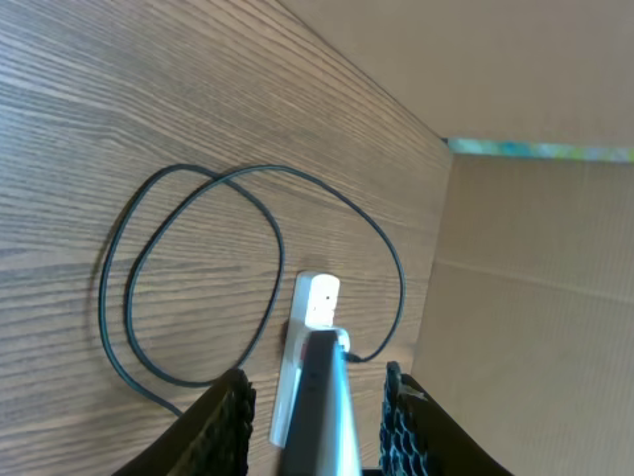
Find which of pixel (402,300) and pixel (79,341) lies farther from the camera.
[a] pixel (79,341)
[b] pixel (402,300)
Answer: b
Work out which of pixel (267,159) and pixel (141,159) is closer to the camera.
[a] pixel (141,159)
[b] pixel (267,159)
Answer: a
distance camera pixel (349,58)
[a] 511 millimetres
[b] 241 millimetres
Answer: a
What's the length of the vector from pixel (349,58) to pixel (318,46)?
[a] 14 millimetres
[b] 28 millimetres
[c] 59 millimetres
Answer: c
